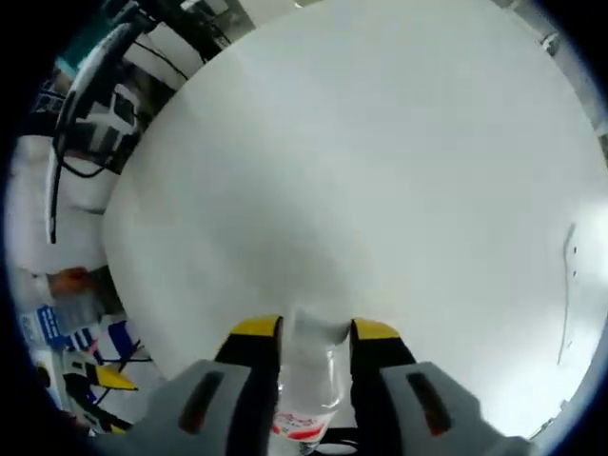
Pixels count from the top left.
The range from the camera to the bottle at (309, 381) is 14.0 cm.
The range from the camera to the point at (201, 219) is 16.2 cm.
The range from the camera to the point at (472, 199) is 11.1 cm.
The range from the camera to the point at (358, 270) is 13.2 cm.
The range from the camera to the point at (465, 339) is 10.9 cm.
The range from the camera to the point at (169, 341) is 18.1 cm.
